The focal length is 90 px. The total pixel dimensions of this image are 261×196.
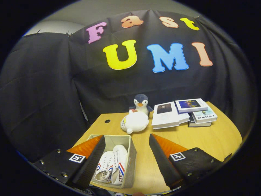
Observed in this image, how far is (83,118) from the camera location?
101.9cm

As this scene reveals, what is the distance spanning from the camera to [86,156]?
6.9 cm

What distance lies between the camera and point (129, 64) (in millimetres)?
759

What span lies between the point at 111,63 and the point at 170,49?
573mm

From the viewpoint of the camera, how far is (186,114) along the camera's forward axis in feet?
1.637

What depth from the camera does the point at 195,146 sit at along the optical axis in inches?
11.72

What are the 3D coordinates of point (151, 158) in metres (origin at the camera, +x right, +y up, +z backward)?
(0.102, -0.328, -0.318)

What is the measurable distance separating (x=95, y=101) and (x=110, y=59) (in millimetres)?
547

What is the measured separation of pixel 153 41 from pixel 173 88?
535 millimetres

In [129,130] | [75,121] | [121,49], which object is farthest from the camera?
[75,121]

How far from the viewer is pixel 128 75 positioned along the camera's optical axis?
31.36 inches

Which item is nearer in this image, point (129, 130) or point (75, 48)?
point (129, 130)

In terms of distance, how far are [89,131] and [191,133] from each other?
2.474 feet

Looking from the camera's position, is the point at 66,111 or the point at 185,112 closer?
the point at 185,112

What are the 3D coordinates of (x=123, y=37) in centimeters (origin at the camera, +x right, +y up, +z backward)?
(-5.8, 67.5, -66.7)

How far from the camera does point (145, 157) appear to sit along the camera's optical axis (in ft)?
1.103

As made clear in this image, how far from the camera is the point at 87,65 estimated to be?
0.825m
